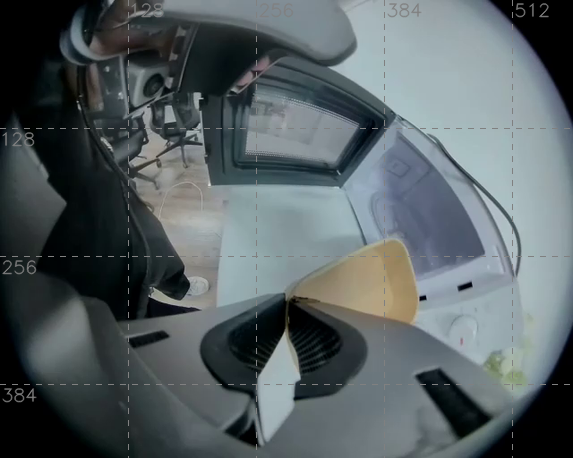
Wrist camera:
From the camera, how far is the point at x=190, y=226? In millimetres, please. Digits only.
935

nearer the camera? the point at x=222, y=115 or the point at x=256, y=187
point at x=222, y=115

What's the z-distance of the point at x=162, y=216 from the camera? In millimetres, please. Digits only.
896

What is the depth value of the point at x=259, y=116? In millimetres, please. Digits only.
173

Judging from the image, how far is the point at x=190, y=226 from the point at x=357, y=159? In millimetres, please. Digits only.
1147

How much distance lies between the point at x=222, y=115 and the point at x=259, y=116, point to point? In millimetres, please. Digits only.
57

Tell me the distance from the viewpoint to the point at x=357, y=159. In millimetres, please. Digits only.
292

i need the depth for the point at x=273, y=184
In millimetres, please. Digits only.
303

